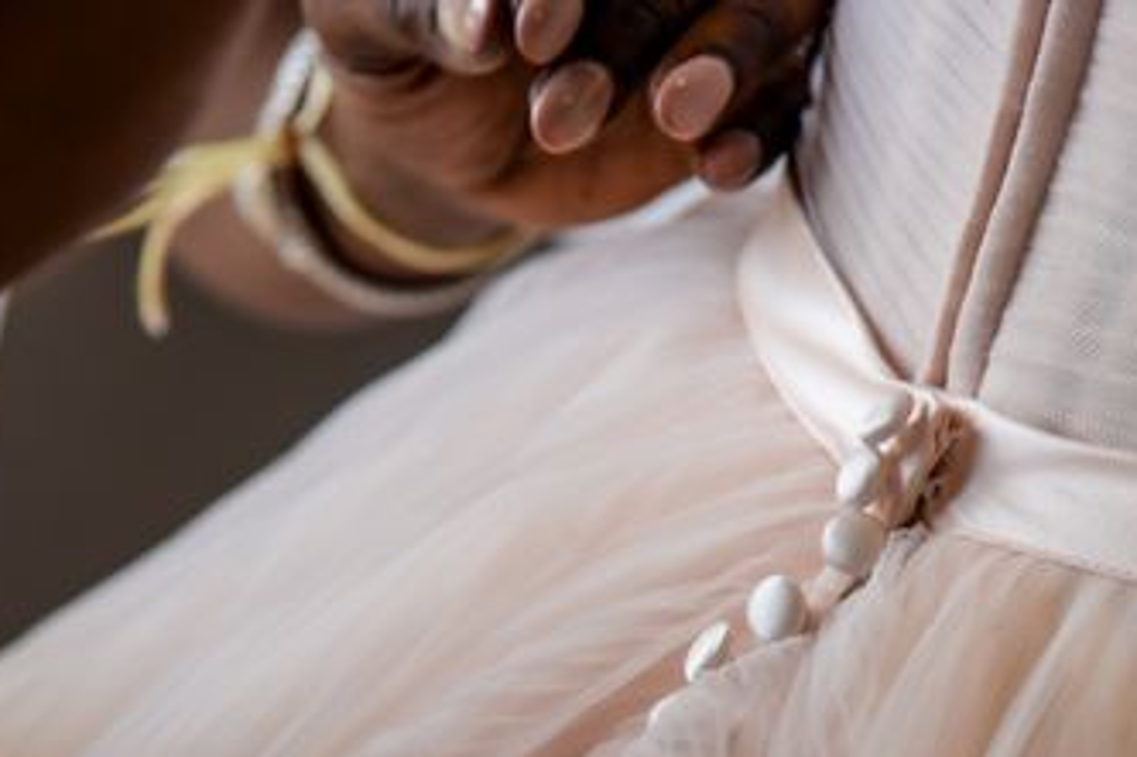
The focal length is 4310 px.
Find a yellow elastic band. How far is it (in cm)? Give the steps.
Pixel: (323, 179)
Endpoints: (107, 224), (532, 238)
Span in pixels = √((532 - 107)² + (238 - 224)²) = 425 px
True span ≈ 8.0 cm
Depth = focal length × true span / span in pixels = 4310 × 8.0 / 425 = 81.1 cm
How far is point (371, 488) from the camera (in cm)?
71.0
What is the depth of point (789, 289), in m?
0.66
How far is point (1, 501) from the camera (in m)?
0.96
